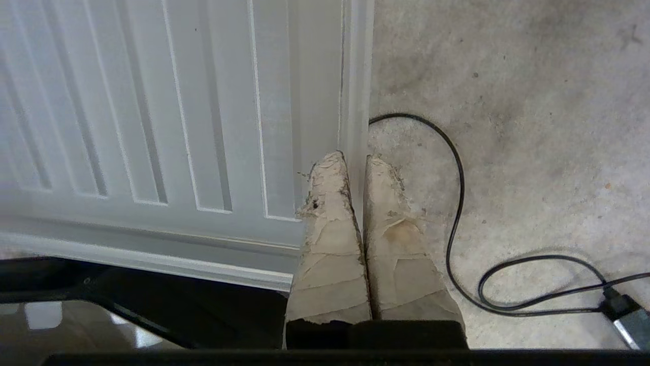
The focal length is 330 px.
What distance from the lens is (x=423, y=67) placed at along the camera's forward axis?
427mm

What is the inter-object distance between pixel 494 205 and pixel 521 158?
76 mm

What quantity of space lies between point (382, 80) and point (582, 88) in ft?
0.870

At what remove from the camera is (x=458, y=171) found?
464mm

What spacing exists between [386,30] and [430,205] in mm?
249

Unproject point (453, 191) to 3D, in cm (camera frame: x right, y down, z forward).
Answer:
(18.5, 1.0, 47.2)

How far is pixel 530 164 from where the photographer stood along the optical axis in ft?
1.501

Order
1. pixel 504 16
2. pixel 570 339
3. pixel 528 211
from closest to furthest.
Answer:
pixel 504 16
pixel 528 211
pixel 570 339

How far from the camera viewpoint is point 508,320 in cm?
53.4

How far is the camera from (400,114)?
0.445 metres

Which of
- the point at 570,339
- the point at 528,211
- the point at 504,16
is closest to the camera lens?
the point at 504,16

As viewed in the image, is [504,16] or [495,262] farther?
[495,262]

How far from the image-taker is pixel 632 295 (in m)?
0.514

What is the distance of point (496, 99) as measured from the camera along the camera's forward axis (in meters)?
0.434

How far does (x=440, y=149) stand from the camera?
0.456 meters

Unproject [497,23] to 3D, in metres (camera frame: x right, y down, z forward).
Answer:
(0.216, -0.203, 0.408)

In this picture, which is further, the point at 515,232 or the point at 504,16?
the point at 515,232

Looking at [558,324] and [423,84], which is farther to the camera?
[558,324]

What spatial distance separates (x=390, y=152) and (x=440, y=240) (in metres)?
0.158

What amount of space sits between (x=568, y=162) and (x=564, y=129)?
0.162ft

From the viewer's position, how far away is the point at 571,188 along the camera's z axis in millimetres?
467

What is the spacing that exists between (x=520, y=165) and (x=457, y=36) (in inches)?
7.89

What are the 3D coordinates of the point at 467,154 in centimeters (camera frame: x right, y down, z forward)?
(19.8, -4.2, 45.6)
